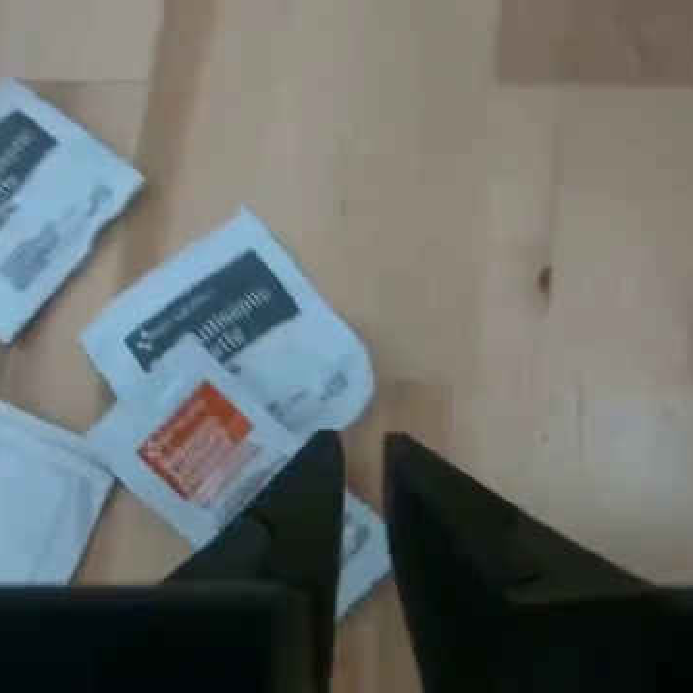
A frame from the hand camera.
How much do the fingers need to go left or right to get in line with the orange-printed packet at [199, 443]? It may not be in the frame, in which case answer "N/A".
3.4 cm to the left
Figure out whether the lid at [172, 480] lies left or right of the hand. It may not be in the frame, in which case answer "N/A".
N/A
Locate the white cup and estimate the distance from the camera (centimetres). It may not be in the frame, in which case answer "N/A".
N/A
